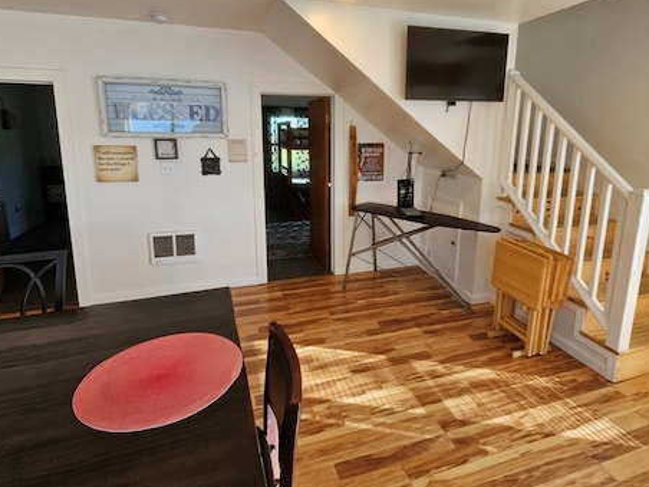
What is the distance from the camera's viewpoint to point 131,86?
10.2ft

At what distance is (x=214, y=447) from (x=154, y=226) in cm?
288

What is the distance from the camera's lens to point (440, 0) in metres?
2.33

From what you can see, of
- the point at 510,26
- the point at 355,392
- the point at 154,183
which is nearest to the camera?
the point at 355,392

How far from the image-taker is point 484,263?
11.0ft

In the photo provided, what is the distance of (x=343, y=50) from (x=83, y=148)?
2228mm

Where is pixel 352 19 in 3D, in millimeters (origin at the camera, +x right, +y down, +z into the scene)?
(195, -1531, 2488)

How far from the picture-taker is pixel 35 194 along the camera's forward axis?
20.6 ft

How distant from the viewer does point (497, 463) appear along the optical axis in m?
1.84

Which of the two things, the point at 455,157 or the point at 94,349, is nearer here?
the point at 94,349

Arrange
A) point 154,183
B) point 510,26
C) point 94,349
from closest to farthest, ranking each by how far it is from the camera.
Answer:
point 94,349 < point 510,26 < point 154,183

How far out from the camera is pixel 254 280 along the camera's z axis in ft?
12.9

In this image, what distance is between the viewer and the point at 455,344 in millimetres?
2795

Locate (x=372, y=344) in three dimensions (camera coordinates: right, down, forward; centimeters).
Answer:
(36, 71, 284)

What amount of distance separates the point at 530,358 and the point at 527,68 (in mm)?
2965

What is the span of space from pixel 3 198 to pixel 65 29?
3427 millimetres

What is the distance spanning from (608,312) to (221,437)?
239 cm

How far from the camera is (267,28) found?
3.04 meters

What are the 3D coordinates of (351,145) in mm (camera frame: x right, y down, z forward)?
(274, -987, 3757)

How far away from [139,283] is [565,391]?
11.1ft

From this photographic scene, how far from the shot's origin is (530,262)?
248 cm

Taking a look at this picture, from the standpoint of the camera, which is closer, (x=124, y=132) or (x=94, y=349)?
(x=94, y=349)

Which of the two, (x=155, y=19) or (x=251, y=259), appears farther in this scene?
(x=251, y=259)
